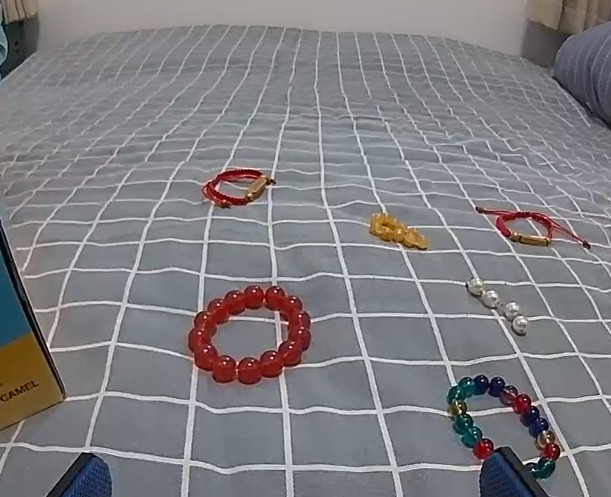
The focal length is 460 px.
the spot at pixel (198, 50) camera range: 100.9 cm
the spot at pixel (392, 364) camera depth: 24.9 cm
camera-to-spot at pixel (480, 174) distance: 52.1 cm
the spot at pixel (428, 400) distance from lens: 22.8 cm
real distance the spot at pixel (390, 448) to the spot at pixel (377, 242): 17.8 cm
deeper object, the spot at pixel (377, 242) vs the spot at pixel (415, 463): The spot at pixel (377, 242)
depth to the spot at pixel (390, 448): 20.1 cm
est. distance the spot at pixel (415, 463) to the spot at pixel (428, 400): 4.3 cm
